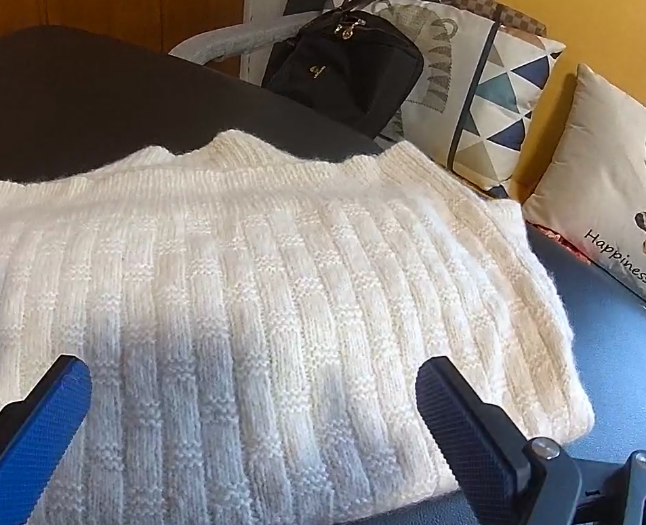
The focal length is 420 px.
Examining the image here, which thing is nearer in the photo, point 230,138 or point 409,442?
point 409,442

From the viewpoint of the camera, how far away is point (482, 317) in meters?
0.216

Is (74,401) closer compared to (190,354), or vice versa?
(74,401)

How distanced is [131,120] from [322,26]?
54.8cm

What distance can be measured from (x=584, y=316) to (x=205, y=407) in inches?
10.72

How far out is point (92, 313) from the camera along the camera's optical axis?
169 mm

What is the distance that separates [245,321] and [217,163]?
0.162 metres

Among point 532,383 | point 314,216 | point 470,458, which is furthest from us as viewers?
point 314,216

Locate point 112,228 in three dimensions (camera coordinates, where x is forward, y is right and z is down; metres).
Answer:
(0.207, -0.113, -0.018)

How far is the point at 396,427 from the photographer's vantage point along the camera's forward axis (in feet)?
0.573

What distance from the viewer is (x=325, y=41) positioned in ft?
2.389

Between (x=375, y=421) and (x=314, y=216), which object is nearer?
(x=375, y=421)

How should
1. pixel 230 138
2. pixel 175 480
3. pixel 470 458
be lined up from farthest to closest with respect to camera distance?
pixel 230 138
pixel 175 480
pixel 470 458

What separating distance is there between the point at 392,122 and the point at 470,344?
2.188ft

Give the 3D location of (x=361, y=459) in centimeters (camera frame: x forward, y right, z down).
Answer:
(16.3, 1.9, 8.2)

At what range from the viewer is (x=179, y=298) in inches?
7.39

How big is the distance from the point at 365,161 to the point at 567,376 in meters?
0.215

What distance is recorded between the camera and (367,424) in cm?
17.4

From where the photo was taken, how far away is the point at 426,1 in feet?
2.305

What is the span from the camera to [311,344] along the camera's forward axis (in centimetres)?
19.0

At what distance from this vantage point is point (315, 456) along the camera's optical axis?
160 mm

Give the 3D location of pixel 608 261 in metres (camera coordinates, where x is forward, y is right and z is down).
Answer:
(0.671, 0.554, 0.007)

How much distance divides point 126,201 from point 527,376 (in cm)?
25.6
